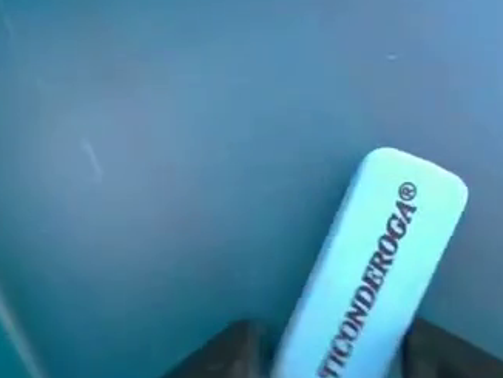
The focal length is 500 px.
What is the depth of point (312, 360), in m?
0.10
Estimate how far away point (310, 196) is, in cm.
11.1
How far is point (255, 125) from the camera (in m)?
0.11
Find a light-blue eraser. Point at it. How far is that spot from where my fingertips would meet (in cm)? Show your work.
Where the fingertips would meet: at (325, 334), depth ≈ 11.0 cm
Light-blue eraser: at (403, 205), depth ≈ 9.9 cm
Forward = object depth - fingertip depth = 9.9 - 11.0 = -1.1 cm
Right of the fingertips ≈ 1.5 cm
Down from the fingertips ≈ -2.7 cm
Distance = √(forward² + right² + down²) = √((-1.1)² + 1.5² + (-2.7)²) = 3.3 cm
